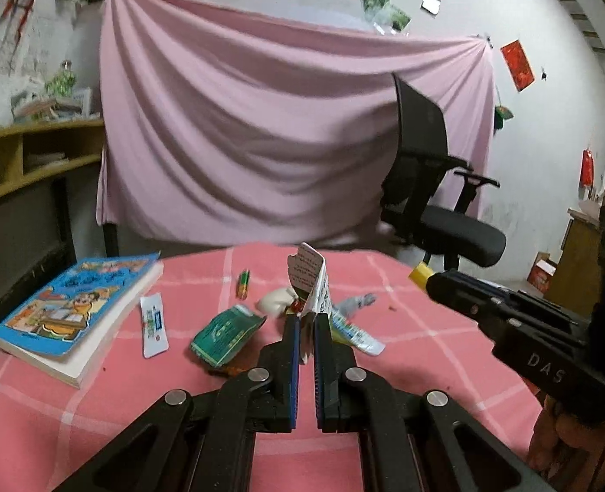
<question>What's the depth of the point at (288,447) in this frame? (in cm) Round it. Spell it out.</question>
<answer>Twelve centimetres.</answer>
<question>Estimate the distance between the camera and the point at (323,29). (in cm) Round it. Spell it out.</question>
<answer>Seventy-nine centimetres.</answer>
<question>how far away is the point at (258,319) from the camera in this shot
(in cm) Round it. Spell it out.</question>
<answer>Twenty-one centimetres.</answer>
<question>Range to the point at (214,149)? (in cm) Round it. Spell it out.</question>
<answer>Ninety centimetres.</answer>
